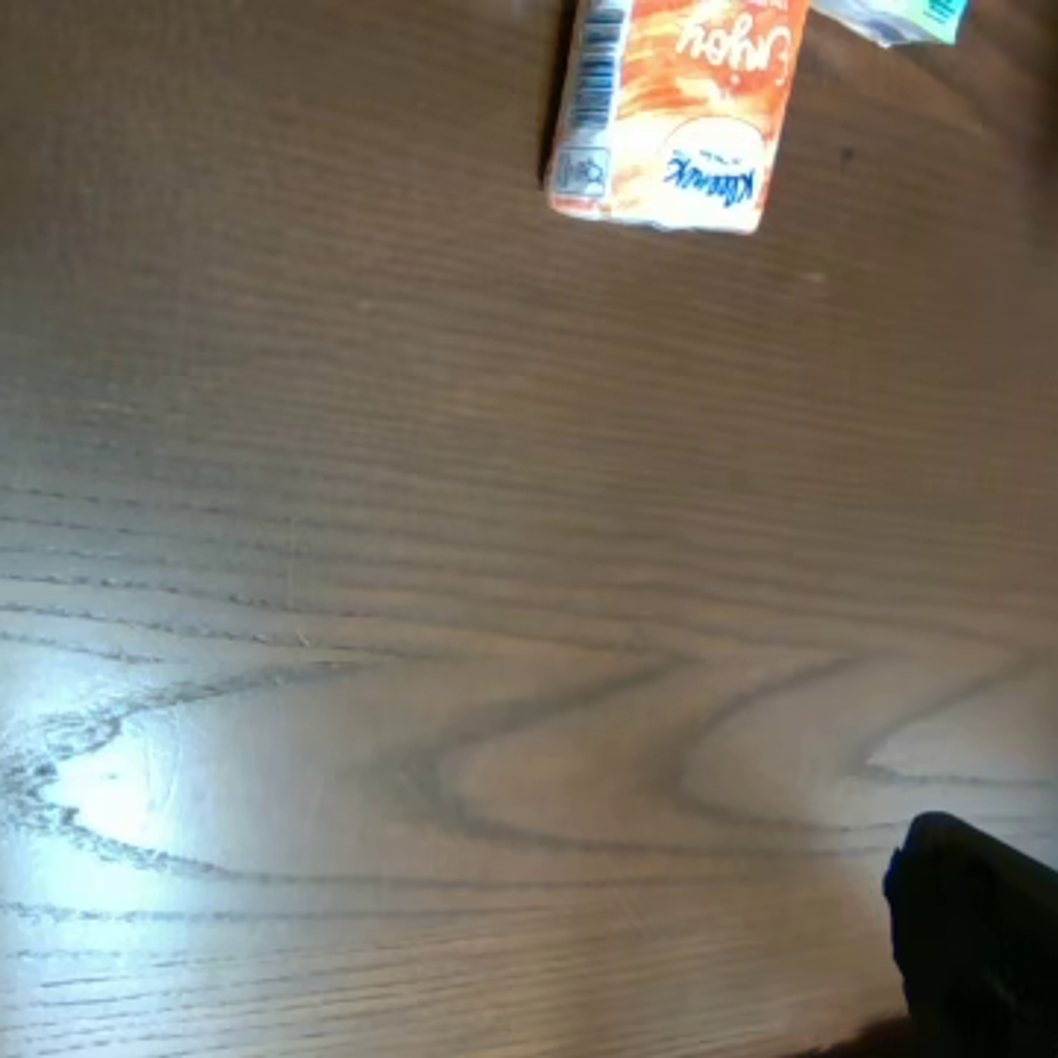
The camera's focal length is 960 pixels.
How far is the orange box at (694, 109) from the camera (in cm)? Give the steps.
Physical size: about 5.3 cm
Edges: (564, 86), (779, 124)
Apparent size = sqrt((779 - 564)^2 + (124 - 86)^2) = 218 px
Distance = focal length * physical size / apparent size = 960 * 5.3 / 218 = 23.3 cm
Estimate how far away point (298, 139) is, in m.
0.22
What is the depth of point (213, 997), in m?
0.29
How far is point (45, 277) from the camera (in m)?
0.21
